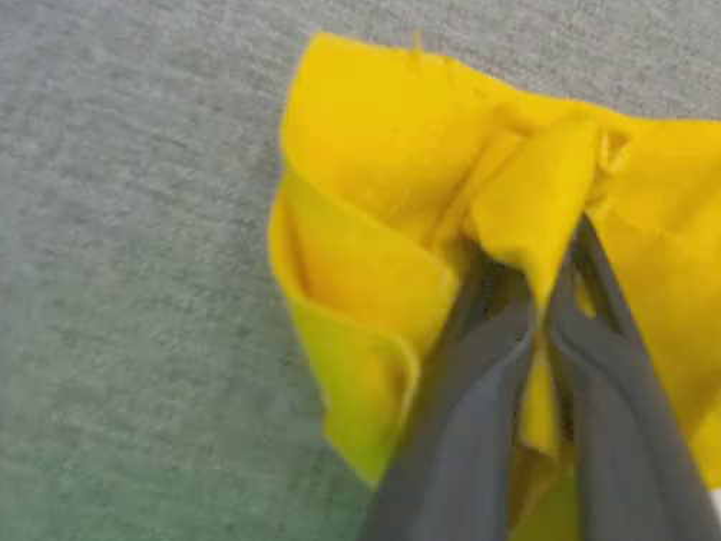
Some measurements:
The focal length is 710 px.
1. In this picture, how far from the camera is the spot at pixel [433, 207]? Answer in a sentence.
It's 3.8 inches away.
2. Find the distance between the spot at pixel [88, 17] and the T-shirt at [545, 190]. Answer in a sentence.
They're about 2.6 inches apart.
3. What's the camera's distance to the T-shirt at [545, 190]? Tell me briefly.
About 3.3 inches.
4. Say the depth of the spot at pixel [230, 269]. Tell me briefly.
About 3.7 inches from the camera.
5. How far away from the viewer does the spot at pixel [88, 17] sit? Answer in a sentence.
It's roughly 3.9 inches from the lens.
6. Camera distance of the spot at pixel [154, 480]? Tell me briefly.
Depth: 3.6 inches.
